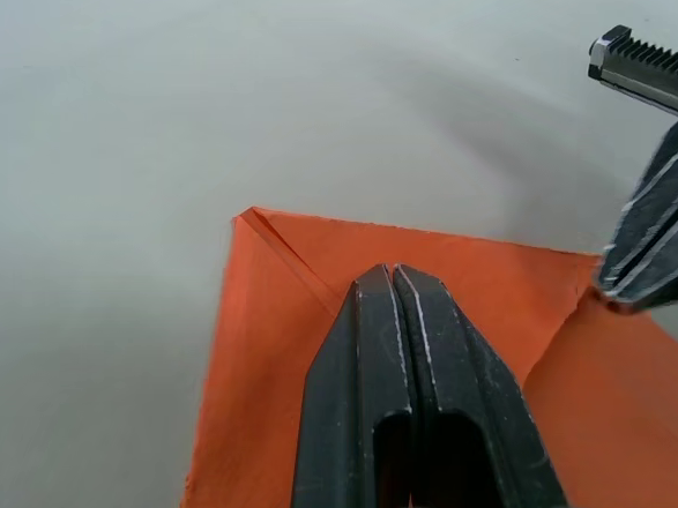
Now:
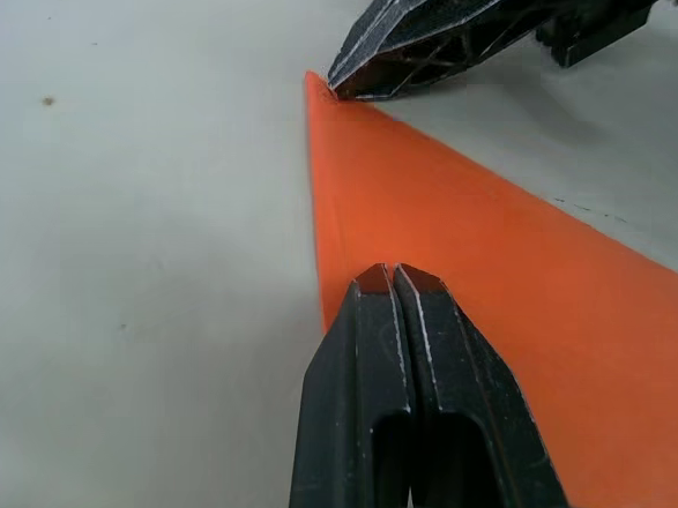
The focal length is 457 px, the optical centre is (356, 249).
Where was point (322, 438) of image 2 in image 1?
on the gripper
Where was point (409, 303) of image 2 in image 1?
on the gripper
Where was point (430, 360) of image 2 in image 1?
on the gripper
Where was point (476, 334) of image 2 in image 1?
on the gripper
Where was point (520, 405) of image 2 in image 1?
on the gripper
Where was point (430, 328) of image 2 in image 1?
on the gripper
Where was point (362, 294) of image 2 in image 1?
on the gripper
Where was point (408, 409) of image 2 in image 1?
on the gripper
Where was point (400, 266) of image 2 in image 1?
on the gripper
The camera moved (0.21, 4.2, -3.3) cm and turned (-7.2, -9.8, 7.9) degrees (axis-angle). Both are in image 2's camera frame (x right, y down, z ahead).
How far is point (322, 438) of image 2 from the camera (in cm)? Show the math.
Same point in image 1: it moves with the camera, so can't triangulate
Estimated depth ≈ 5.6 cm
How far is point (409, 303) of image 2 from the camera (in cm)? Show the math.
Same point in image 1: it moves with the camera, so can't triangulate
Estimated depth ≈ 7.4 cm
